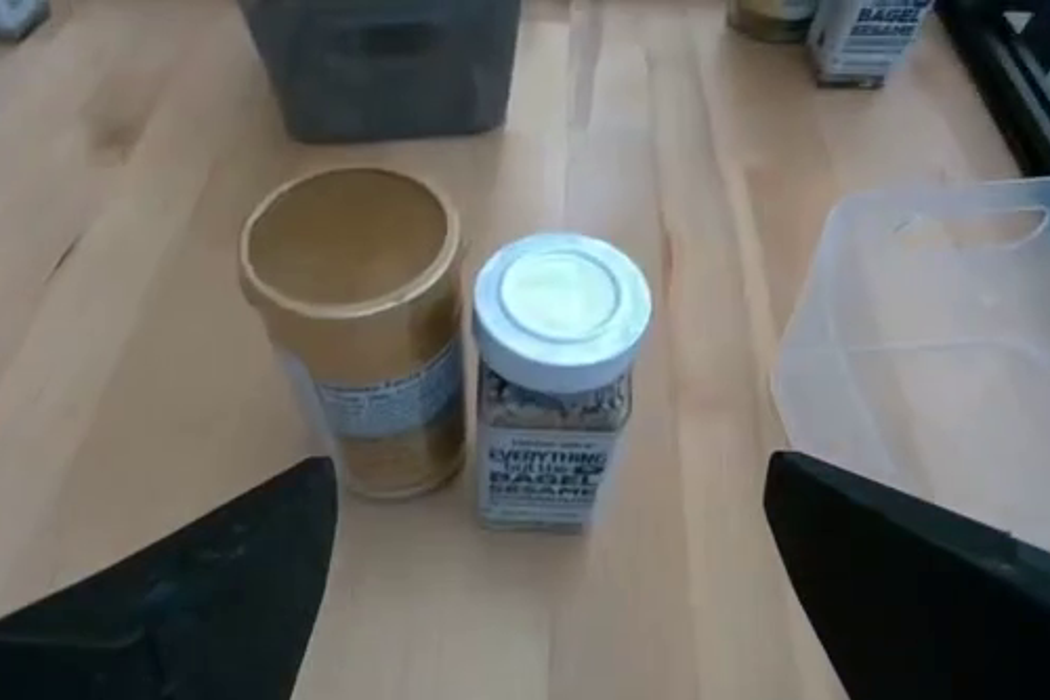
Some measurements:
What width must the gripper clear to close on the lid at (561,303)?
0.043 metres
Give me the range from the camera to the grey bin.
0.334 metres
